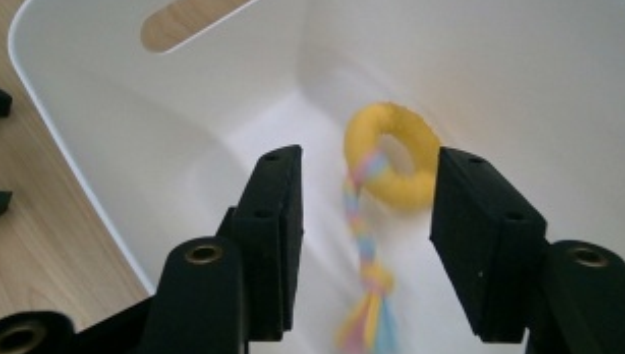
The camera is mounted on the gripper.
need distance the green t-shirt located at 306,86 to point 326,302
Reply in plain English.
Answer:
I don't see a green t-shirt.
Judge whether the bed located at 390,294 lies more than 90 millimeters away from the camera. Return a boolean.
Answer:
This image doesn't seem to have a bed in it.
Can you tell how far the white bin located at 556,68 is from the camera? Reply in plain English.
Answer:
Roughly 186 millimeters from the viewpoint.
